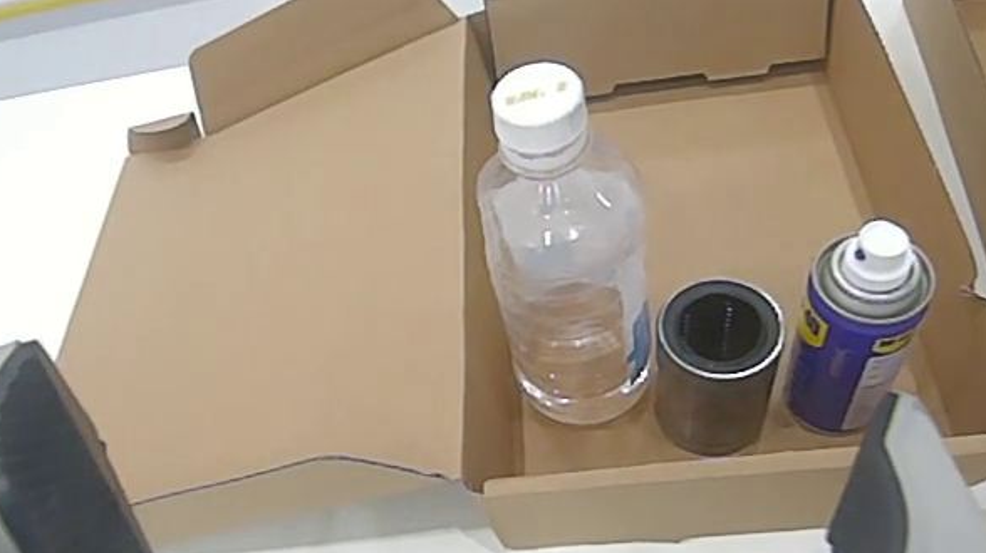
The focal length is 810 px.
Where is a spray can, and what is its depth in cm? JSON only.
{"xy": [867, 290], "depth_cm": 28.9}
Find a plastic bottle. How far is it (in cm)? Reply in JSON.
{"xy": [562, 210], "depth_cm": 29.6}
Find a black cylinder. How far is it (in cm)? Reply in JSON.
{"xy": [720, 339], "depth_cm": 34.1}
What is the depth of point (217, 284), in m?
0.455
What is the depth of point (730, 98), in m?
0.491
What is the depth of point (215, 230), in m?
0.486
